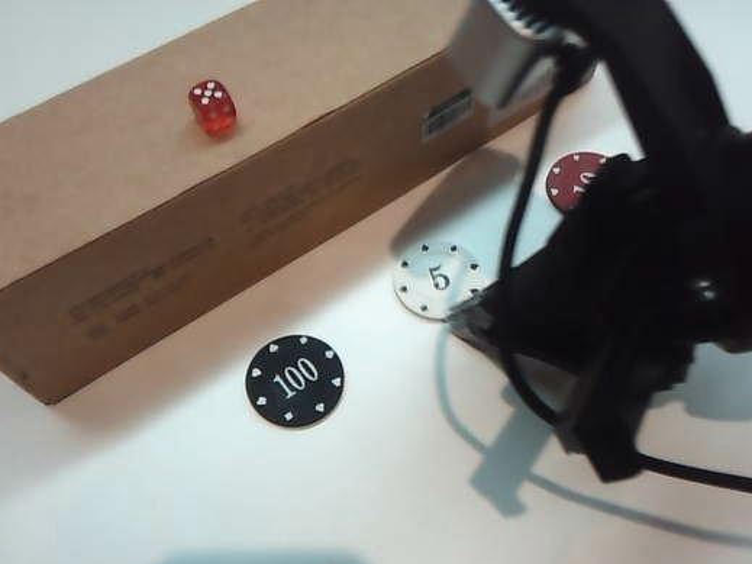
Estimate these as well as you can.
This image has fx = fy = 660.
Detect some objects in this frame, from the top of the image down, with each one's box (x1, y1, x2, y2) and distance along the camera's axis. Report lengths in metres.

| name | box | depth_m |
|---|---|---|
| red die | [188, 80, 236, 136] | 0.217 |
| black poker chip | [246, 335, 345, 428] | 0.257 |

